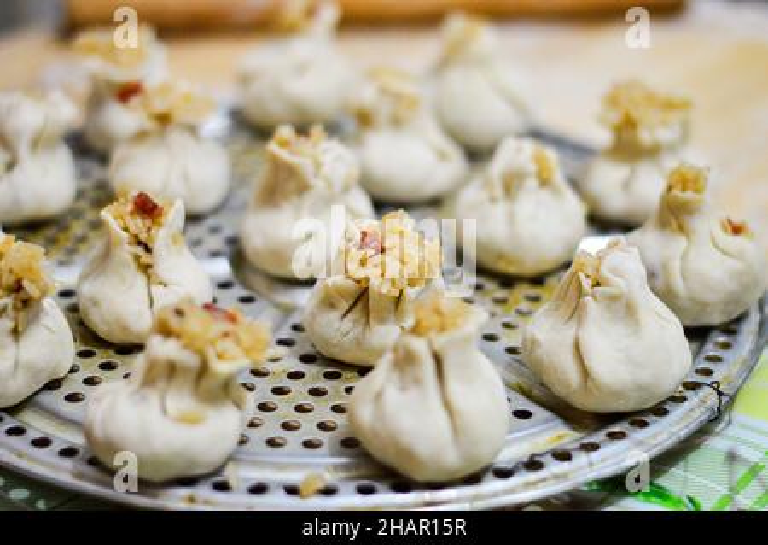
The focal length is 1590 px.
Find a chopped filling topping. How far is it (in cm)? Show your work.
Location: (214, 332)
Endpoints: (157, 316), (268, 347)
Span in pixels = √((268 − 157)² + (347 − 316)²) = 115 px
True span ≈ 3.3 cm
Depth = focal length × true span / span in pixels = 1590 × 3.3 / 115 = 45.6 cm
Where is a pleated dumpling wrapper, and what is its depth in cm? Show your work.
Location: (434, 397)
Endpoints: (418, 480), (453, 299)
Span in pixels = √((453 − 418)² + (480 − 299)²) = 184 px
True span ≈ 5.4 cm
Depth = focal length × true span / span in pixels = 1590 × 5.4 / 184 = 46.7 cm
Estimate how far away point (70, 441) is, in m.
0.481
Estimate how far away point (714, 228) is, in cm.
55.0
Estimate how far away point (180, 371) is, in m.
0.457
